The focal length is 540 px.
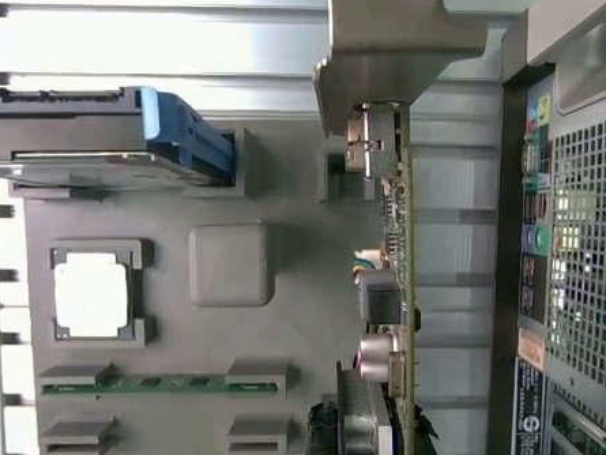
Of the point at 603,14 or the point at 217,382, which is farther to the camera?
the point at 217,382

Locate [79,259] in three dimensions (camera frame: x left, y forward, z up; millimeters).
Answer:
(130, 321, -19)

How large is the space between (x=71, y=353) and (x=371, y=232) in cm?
19.8

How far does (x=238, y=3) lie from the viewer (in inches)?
13.20

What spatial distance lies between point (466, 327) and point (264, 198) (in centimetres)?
15.0

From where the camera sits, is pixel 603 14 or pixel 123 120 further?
pixel 603 14

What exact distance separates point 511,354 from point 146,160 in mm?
238

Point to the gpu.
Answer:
[386,42]

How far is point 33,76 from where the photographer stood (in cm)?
34.6

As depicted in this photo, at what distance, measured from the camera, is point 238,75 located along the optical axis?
13.23 inches

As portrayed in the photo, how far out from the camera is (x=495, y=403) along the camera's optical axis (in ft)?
1.031

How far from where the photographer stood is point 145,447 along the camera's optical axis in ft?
1.096

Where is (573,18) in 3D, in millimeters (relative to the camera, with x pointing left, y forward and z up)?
(-113, 220, 87)

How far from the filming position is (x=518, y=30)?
28.9cm

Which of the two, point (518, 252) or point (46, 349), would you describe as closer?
point (518, 252)

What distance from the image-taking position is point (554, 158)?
268 mm

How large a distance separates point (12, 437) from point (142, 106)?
0.902 ft

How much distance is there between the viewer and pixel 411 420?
0.385 feet
